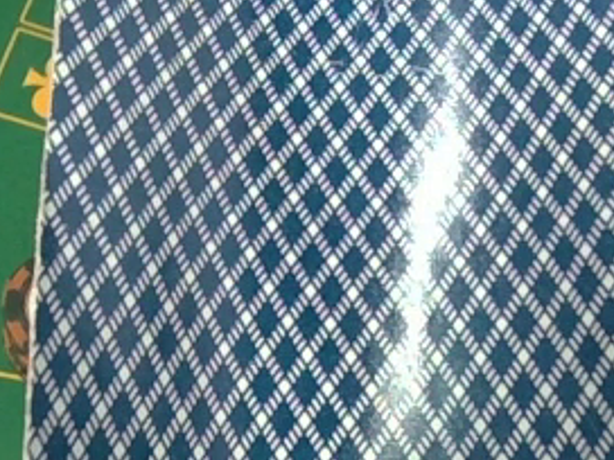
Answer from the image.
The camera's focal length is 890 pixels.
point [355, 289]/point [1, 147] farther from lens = point [1, 147]
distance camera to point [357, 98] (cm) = 8.3
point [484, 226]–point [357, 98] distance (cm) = 1.7
